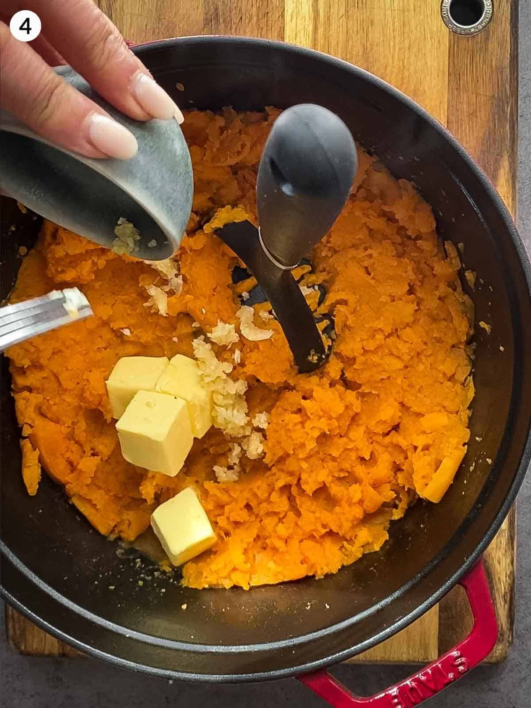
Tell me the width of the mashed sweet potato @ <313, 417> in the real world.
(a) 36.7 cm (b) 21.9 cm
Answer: (b)
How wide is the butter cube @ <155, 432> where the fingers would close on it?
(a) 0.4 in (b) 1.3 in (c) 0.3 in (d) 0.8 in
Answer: (b)
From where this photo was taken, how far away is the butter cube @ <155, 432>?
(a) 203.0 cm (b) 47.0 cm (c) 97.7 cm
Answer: (b)
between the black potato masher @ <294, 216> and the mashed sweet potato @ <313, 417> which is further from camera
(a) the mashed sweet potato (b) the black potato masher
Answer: (a)
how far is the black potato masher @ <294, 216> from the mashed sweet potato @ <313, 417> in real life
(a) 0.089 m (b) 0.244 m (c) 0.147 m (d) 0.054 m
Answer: (c)
